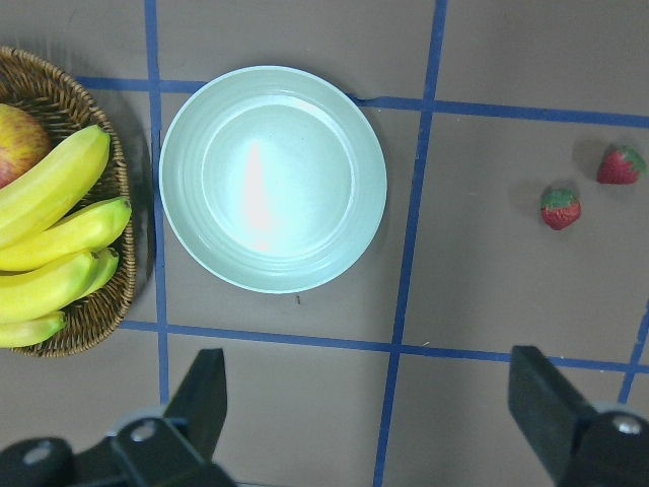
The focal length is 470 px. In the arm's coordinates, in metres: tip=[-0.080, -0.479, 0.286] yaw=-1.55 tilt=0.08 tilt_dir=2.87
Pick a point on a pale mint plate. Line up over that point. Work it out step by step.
Pale mint plate: pixel (274, 185)
Going straight down, the gripper lands at: (358, 200)
Offset right in the picture ≈ -0.077 m
Offset up in the picture ≈ 0.014 m
Picture right, in the arm's axes = (cos(yaw), sin(yaw)) = (cos(-1.55), sin(-1.55)) = (0.021, -1.000)
Picture up, in the arm's axes = (-sin(yaw), cos(yaw)) = (1.000, 0.021)
Move = offset right × picture right + offset up × picture up = -0.077 × (0.021, -1.000) + 0.014 × (1.000, 0.021) = (0.012, 0.077) m
Goal = tip + move = (-0.080, -0.479) + (0.012, 0.077) = (-0.068, -0.402) m
Distance to move = √(0.012² + 0.077²) = 0.078 m
Lined up to begin with (within 0.02 m)? 0.078 ≥ 0.02, so no
